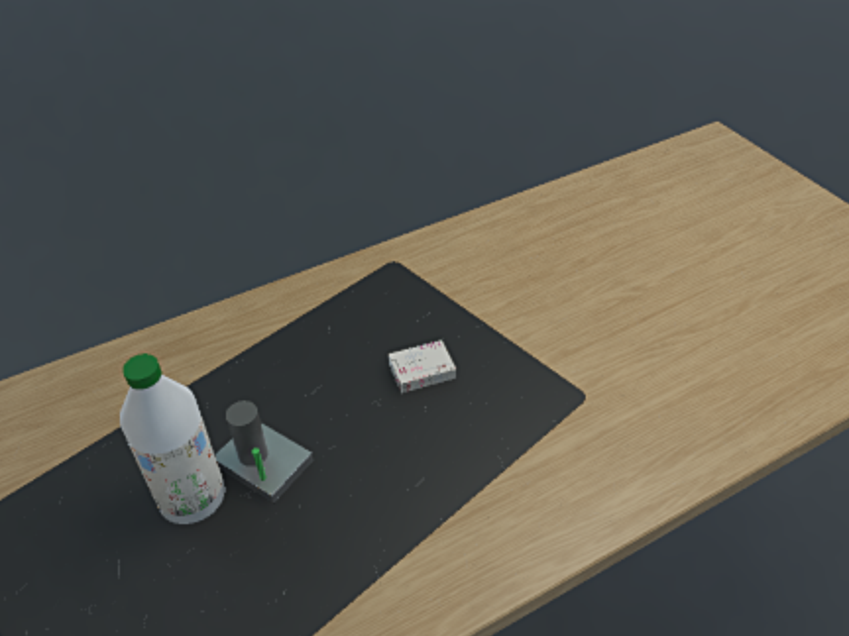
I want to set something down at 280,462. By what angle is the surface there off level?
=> About 0°
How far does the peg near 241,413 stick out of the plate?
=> About 6.9 centimetres
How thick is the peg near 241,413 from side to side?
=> About 3.1 centimetres
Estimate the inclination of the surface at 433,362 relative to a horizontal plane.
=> About 1°
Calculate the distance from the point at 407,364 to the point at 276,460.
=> About 18.7 centimetres
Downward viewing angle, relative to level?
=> About 45°
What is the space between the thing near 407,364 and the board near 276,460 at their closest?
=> About 12.8 centimetres
